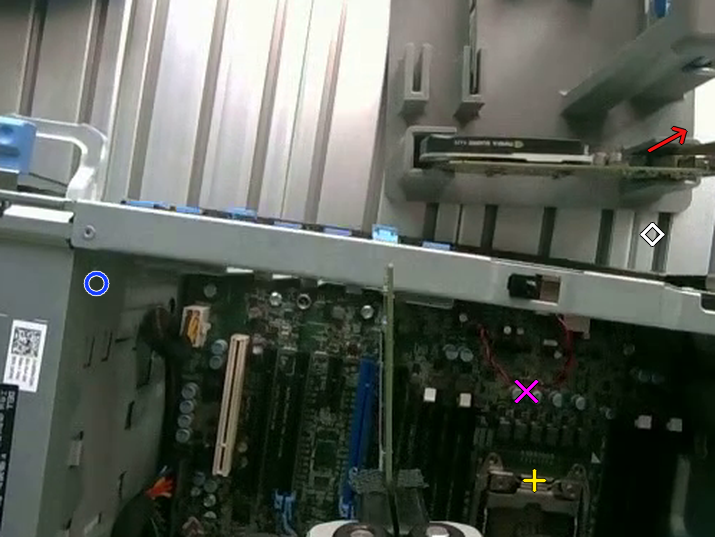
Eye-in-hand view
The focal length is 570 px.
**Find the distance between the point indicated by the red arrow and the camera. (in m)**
0.381

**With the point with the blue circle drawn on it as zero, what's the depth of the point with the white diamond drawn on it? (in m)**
0.149

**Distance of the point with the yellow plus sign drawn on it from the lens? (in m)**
0.355

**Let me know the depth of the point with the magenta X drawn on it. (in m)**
0.359

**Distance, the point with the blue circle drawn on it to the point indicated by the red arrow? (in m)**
0.374

